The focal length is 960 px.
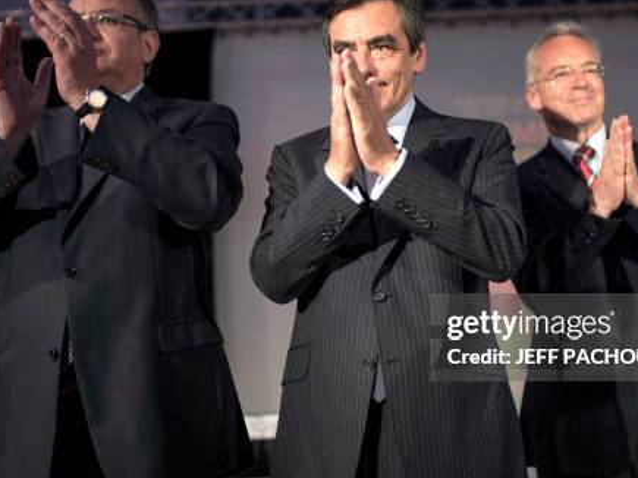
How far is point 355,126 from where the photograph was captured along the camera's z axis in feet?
6.11

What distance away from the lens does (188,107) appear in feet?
7.67

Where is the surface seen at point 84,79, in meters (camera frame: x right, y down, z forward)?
(-0.50, -0.34, 2.06)

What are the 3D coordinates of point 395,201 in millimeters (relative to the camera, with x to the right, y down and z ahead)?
(147, -72, 1845)

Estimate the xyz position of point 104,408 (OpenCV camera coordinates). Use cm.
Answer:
(-45, 35, 201)

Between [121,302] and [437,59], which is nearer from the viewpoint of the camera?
[121,302]

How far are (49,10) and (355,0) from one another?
2.18 ft

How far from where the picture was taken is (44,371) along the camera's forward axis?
6.66 ft

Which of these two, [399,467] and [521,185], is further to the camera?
[521,185]

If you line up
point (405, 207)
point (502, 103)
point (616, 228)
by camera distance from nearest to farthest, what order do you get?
point (405, 207) < point (616, 228) < point (502, 103)

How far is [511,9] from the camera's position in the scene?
6.37 meters

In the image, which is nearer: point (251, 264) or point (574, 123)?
point (251, 264)

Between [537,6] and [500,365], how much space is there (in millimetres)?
5100

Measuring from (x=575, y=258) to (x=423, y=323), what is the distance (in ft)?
2.71

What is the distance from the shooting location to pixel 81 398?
80.6 inches

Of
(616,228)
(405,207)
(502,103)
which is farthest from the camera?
(502,103)

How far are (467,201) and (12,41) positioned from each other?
108cm

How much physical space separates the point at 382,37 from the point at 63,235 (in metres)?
0.82

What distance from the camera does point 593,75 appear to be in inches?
117

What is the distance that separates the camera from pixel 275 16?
678cm

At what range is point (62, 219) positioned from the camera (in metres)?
2.15

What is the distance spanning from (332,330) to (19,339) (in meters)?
0.68

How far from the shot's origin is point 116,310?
2062mm
